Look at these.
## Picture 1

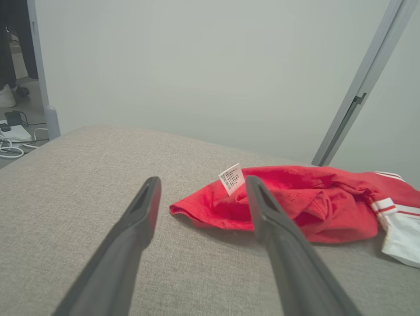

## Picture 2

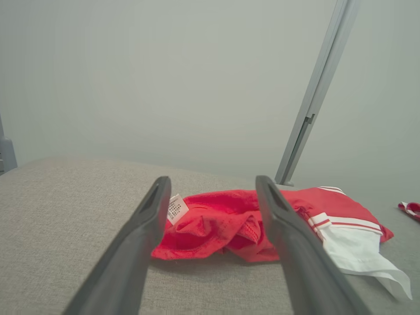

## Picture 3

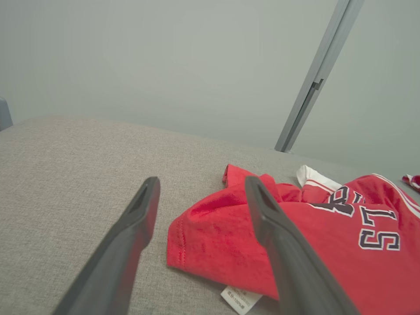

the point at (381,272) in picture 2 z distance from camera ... 24 centimeters
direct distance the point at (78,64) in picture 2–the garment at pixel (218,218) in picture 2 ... 68 centimeters
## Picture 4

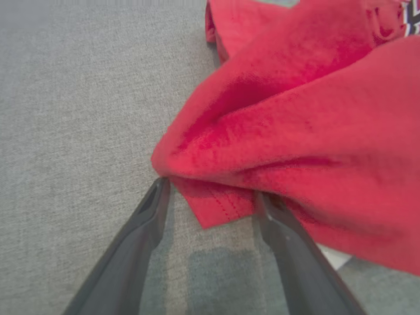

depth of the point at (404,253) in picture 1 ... 23 centimeters
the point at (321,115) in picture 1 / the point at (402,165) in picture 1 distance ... 36 centimeters
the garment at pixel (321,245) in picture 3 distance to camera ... 20 centimeters
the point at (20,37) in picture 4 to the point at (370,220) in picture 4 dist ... 27 centimeters
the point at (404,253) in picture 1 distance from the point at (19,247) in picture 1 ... 39 centimeters
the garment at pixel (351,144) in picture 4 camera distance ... 7 centimeters
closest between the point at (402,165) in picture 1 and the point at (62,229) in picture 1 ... the point at (62,229) in picture 1
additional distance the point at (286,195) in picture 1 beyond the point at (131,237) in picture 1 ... 12 centimeters
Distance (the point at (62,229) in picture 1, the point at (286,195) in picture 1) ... 22 centimeters
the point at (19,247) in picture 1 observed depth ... 18 centimeters
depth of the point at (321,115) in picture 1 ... 68 centimeters
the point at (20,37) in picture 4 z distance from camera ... 18 centimeters
